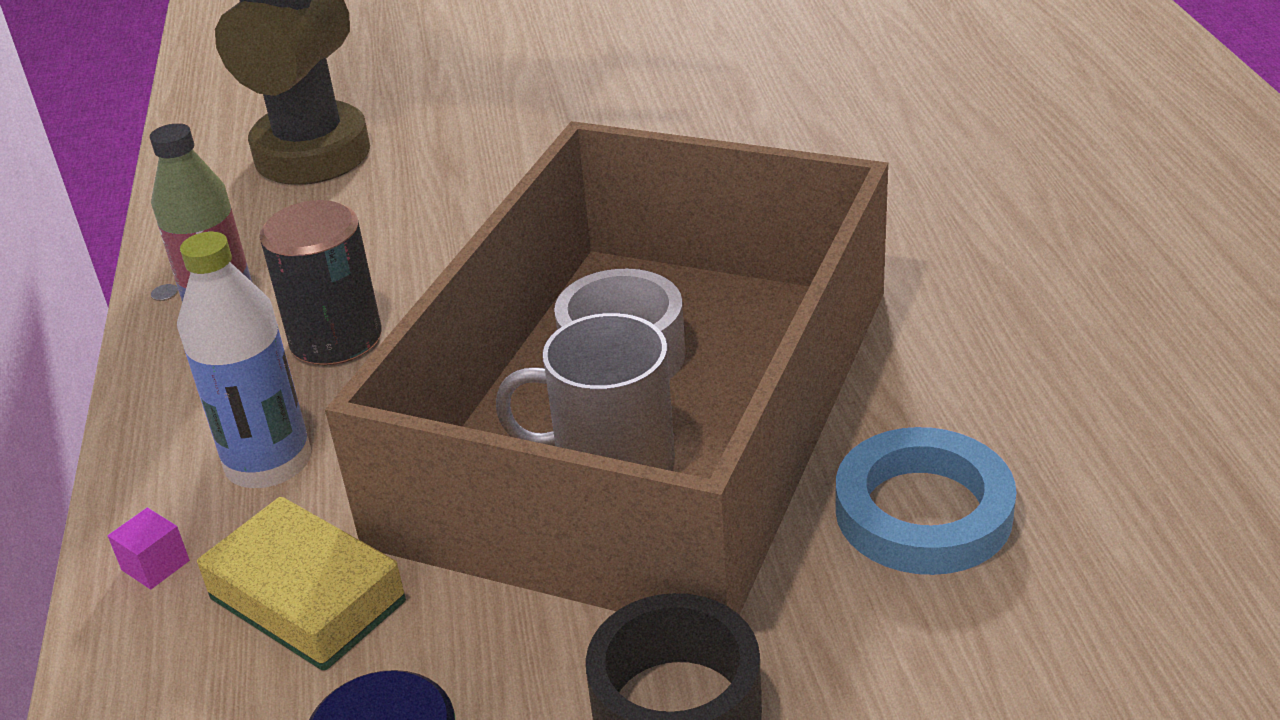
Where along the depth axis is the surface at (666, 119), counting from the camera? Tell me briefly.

Looks like 142.9cm.

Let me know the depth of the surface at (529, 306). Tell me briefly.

About 115.1cm.

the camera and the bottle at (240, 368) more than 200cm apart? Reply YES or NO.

NO

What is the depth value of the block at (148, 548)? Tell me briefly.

About 95.6cm from the camera.

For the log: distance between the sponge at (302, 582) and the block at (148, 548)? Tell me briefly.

Approximately 11.8cm.

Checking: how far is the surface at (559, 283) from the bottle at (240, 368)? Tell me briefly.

About 30.3cm.

